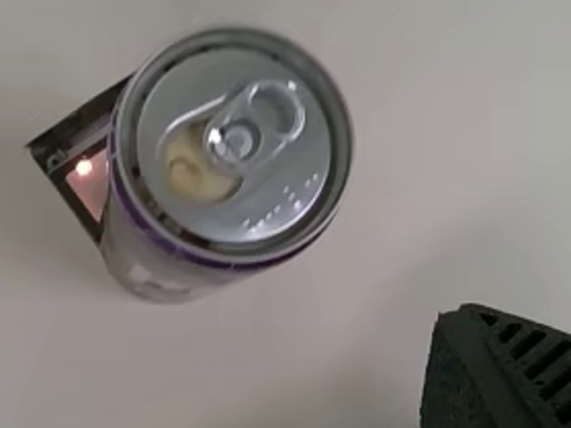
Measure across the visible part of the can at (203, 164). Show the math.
True size ≈ 5.5 cm
Endpoints: (109, 157), (346, 176)
Size in pixels = √((346 − 109)² + (176 − 157)²) = 238 px
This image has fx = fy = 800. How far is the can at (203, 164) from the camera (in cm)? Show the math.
Distance from the camera = focal length × true size ÷ size in pixels = 800 × 5.5 ÷ 238 = 18.5 cm
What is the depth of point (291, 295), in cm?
33.1
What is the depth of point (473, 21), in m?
0.353
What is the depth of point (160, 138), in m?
0.181
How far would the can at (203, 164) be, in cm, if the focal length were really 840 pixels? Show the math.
Distance from the camera = focal length × true size ÷ size in pixels = 840 × 5.5 ÷ 238 = 19.4 cm
